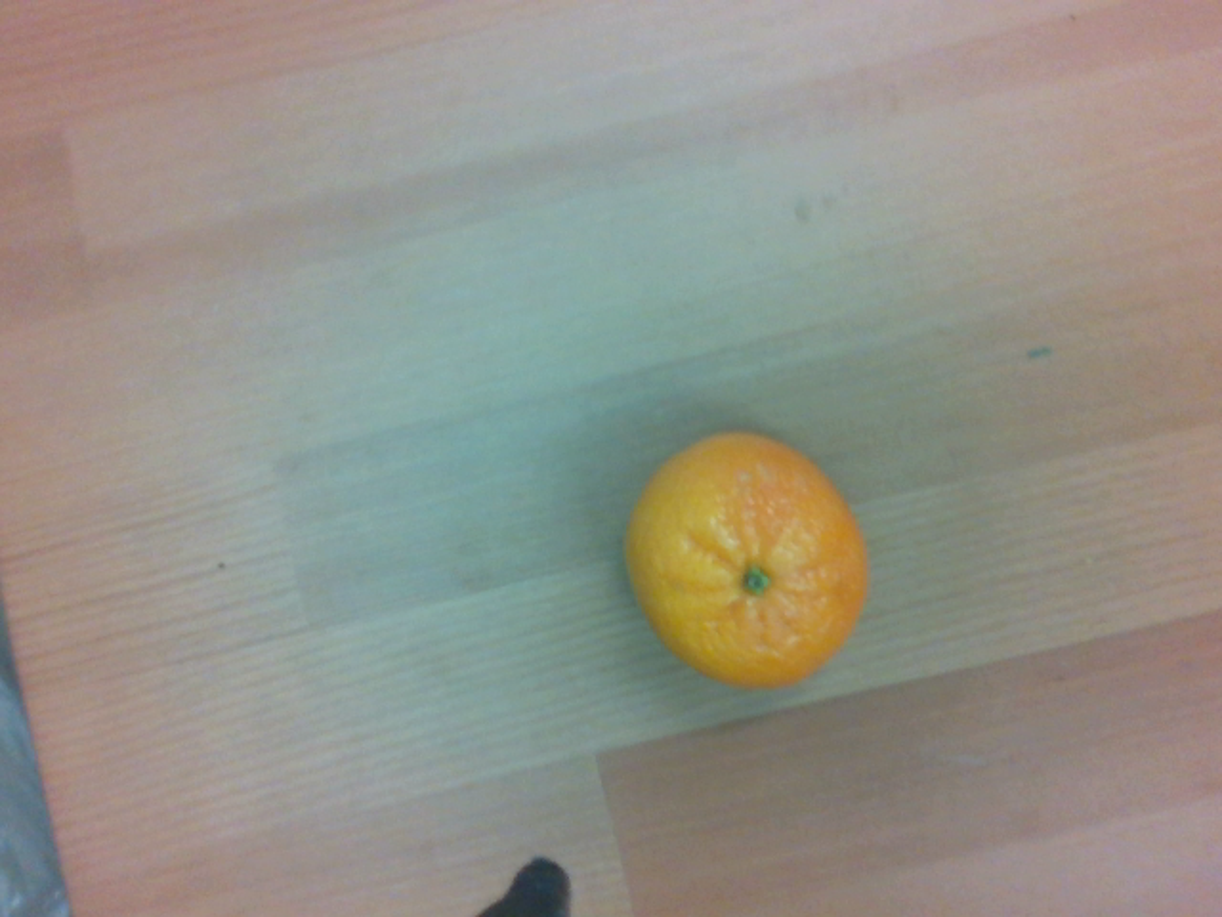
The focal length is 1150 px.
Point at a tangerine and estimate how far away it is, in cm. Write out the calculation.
Position in the image: (747, 558)
Edges: (656, 472), (835, 652)
Apparent size = √((835 − 656)² + (652 − 472)²) = 254 px
Physical size ≈ 4.9 cm
Distance = focal length × physical size / apparent size = 1150 × 4.9 / 254 = 22.2 cm
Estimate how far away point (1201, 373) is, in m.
0.252
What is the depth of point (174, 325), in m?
0.247
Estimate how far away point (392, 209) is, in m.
0.249
